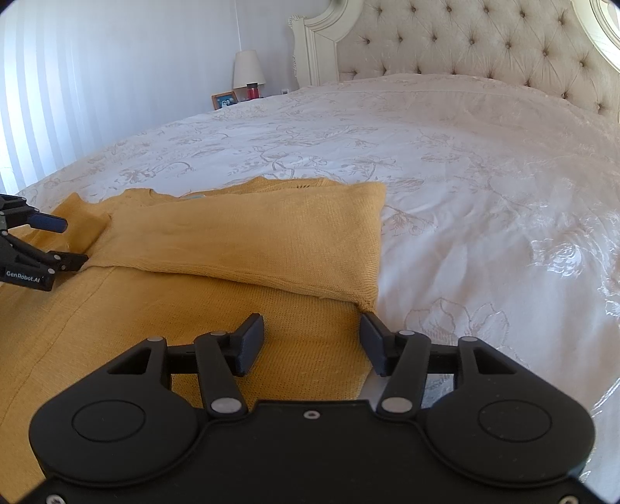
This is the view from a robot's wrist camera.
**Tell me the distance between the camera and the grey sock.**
Not visible

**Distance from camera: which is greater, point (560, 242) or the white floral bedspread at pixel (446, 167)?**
The white floral bedspread at pixel (446, 167)

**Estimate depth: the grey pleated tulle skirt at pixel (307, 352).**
Not found

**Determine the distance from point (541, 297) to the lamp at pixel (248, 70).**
66.2 inches

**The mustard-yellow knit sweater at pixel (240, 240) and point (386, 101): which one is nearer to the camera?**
The mustard-yellow knit sweater at pixel (240, 240)

